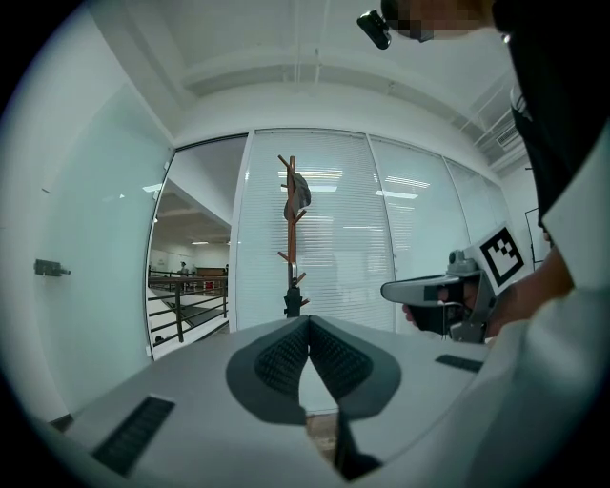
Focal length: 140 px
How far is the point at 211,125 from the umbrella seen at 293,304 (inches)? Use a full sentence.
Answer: As the crow flies, the point at 211,125 to the umbrella seen at 293,304 is 70.1 in.
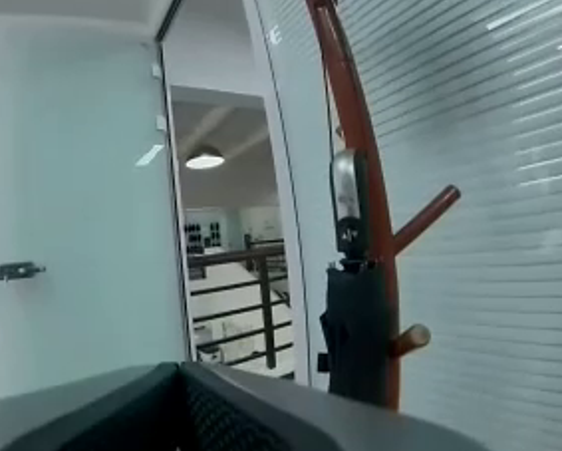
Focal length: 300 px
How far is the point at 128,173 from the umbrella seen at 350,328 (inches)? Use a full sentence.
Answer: As the crow flies, the point at 128,173 to the umbrella seen at 350,328 is 52.6 in.
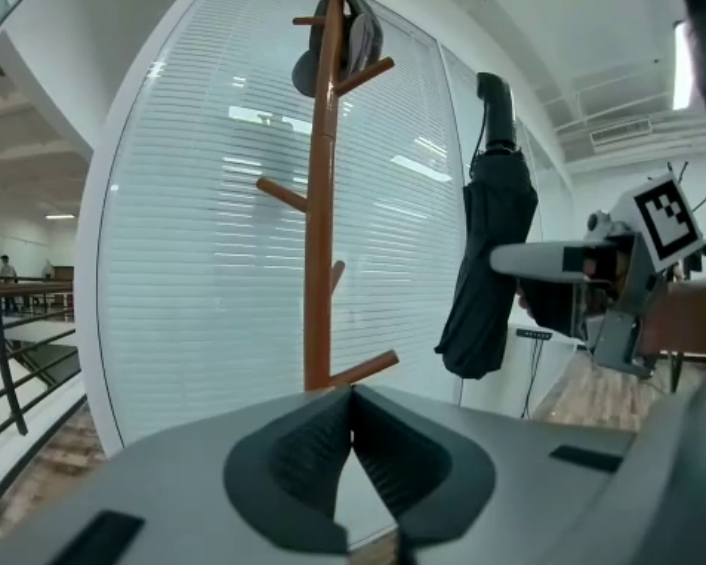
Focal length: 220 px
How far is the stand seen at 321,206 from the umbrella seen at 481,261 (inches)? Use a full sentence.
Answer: As the crow flies, the stand seen at 321,206 to the umbrella seen at 481,261 is 6.8 in.
